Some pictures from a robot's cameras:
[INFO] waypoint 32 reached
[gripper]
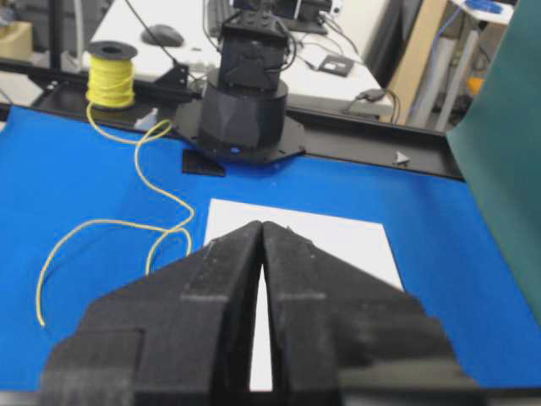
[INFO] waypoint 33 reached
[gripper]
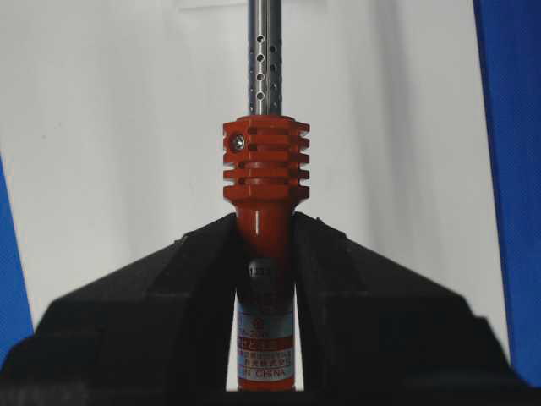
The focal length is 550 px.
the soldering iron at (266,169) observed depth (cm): 14.5
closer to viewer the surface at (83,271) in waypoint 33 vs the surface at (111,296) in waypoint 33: surface at (111,296) in waypoint 33
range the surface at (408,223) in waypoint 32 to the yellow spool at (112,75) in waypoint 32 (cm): 44.6
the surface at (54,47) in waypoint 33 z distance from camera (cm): 25.2
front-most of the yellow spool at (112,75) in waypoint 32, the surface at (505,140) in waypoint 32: surface at (505,140) in waypoint 32
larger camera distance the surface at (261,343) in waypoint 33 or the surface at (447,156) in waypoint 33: surface at (447,156) in waypoint 33
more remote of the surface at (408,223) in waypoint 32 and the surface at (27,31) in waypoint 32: surface at (27,31) in waypoint 32
